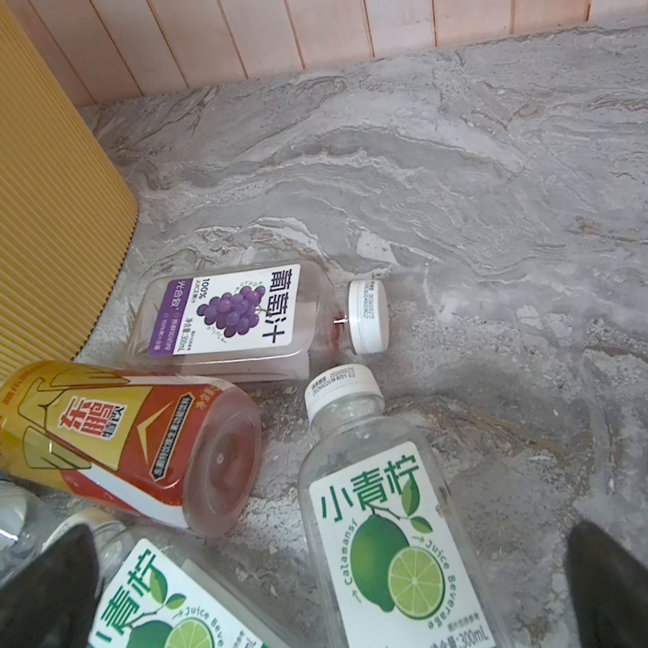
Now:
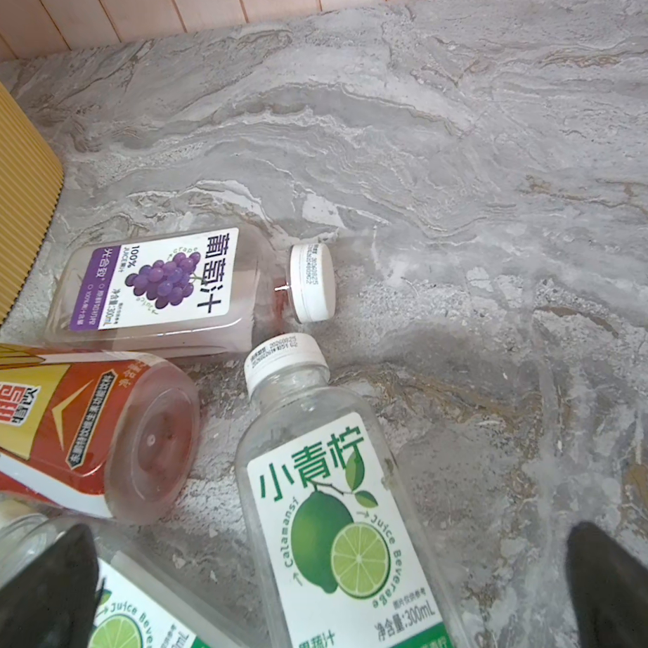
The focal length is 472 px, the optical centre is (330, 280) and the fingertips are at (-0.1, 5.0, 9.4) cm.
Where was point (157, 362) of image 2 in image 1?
[227, 387]
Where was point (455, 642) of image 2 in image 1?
out of view
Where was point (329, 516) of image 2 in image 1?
[387, 539]
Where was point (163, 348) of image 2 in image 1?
[229, 373]
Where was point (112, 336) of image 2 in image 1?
[181, 361]
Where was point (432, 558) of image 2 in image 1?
[485, 587]
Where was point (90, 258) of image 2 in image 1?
[165, 289]
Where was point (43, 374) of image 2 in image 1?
[128, 394]
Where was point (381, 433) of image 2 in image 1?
[435, 462]
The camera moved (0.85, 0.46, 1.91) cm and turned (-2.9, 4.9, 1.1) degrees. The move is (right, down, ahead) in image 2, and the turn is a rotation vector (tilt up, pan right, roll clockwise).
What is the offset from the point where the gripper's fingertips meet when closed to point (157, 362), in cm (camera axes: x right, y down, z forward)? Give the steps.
In image 1: (227, 387)
Lens distortion: small
Without the rotation = (227, 387) rotated by (2.9, -4.9, -1.1) degrees = (187, 367)
Shift in x = 187 − 157 = 30 px
Pixels from centre = 187 − 330 = -143 px
Depth = (focal length × move right − pixels from centre × move ahead) ÷ shift = (472 × 0.85 − (-143) × 1.91) ÷ 30 = (401.2 − (-273.13)) ÷ 30 = 674.33 ÷ 30 = 22.5 cm
Right of the camera ≈ -8.2 cm
Down from the camera ≈ 3.6 cm
From the fingertips = (right, down, depth) − fingertips = (-8.2, 3.6, 22.5) − (-0.1, 5.0, 9.4) = (-8.1, -1.4, 13.1) cm
If I closed now, would that point be between the fingertips? no
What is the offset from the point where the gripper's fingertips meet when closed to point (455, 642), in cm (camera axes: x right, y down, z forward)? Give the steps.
In image 1: out of view, so can't triangulate
Depth by eye ≈ 15.7 cm
Right of the camera ≈ 4.2 cm
Down from the camera ≈ 11.3 cm
From the fingertips = (right, down, depth) − fingertips = (4.2, 11.3, 15.7) − (-0.1, 5.0, 9.4) = (4.3, 6.3, 6.3) cm
If I closed now, would that point be between the fingertips? no
